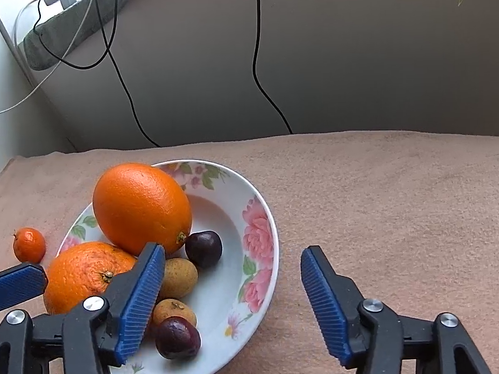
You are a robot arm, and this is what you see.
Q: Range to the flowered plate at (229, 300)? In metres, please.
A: 0.15m.
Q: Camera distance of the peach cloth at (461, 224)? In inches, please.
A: 6in.
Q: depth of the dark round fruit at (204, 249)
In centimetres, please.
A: Estimated at 18cm.
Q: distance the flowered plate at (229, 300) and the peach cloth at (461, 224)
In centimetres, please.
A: roughly 17cm
